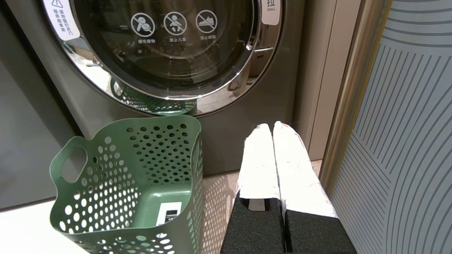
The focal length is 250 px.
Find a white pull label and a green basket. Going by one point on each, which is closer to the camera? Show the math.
White pull label: pixel (60, 13), depth ≈ 53.0 cm
Green basket: pixel (139, 178), depth ≈ 84.5 cm
Compare the depths: 53.0 < 84.5
Closer to the camera: white pull label
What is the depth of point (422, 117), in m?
0.31
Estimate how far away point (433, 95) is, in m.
0.29
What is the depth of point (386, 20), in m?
0.28
